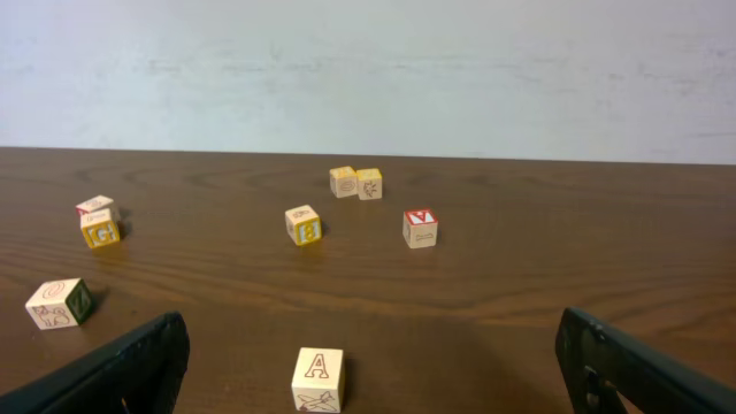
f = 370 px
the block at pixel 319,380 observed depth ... 23.5 cm
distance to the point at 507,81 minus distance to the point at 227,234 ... 9.9 cm
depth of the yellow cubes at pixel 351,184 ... 48.6 cm
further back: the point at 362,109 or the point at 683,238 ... the point at 362,109
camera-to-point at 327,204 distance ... 48.1 cm
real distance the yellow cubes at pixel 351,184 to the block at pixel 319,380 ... 28.7 cm
